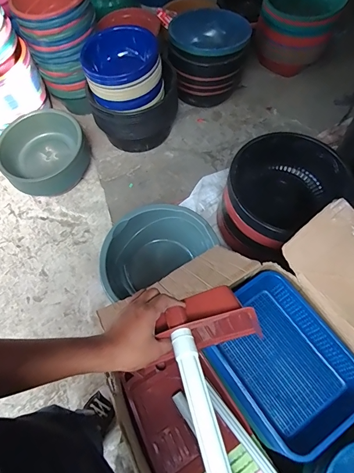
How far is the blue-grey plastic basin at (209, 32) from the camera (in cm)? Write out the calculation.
Edges: (167, 32), (251, 32)
True size: about 40.8 cm
Size in the image = 251 - 167 = 84 px
Focal length: about 340 px
Distance = focal length * true size / size in the image = 340 * 40.8 / 84 = 165.1 cm
